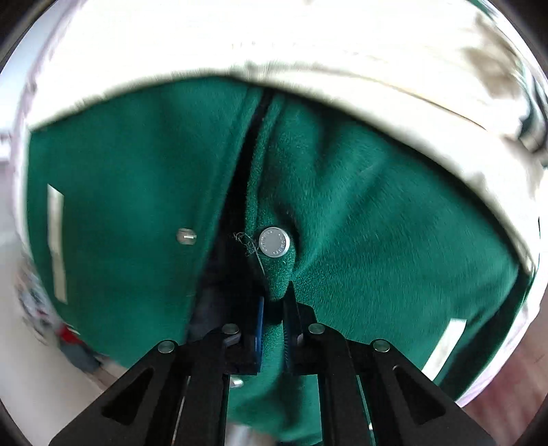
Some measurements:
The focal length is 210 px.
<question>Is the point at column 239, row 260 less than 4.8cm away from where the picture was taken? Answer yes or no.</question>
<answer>no</answer>
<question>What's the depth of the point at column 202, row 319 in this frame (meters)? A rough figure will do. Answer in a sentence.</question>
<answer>The estimated depth of the point at column 202, row 319 from the camera is 0.12m.</answer>
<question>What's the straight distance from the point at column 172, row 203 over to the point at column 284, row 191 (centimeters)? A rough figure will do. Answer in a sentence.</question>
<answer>The real-world distance between the point at column 172, row 203 and the point at column 284, row 191 is approximately 6cm.</answer>
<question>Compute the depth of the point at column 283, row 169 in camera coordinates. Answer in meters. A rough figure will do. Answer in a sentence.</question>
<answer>The distance from the camera to the point at column 283, row 169 is 0.10m.</answer>
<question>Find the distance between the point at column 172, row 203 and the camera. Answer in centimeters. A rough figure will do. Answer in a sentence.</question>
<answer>The point at column 172, row 203 lies at roughly 11cm from the camera.</answer>
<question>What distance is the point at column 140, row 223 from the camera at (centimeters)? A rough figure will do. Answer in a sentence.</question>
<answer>The point at column 140, row 223 appears at a camera distance of 11cm.</answer>
